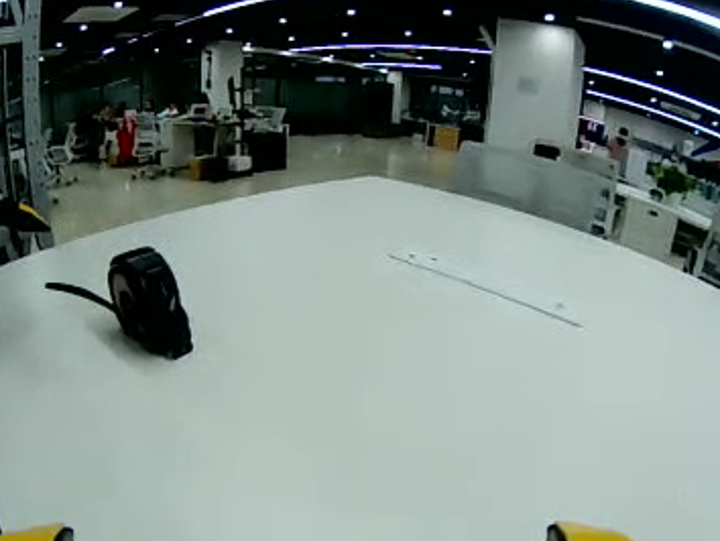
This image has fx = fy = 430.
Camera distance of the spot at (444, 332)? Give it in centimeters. 45.2
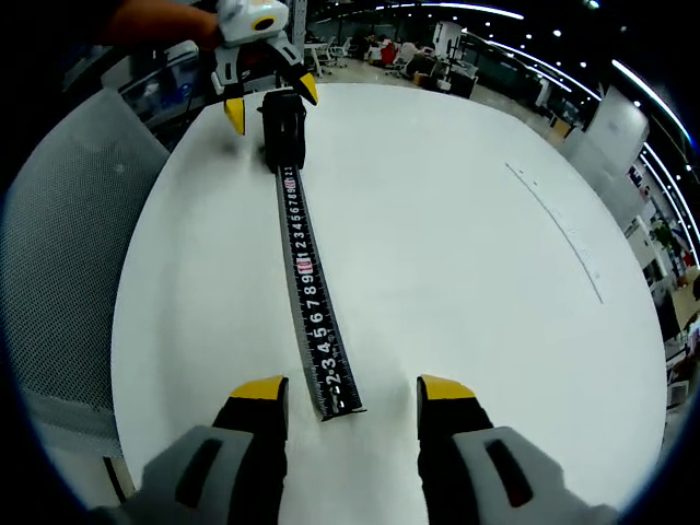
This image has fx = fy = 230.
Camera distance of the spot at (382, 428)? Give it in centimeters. 12.1
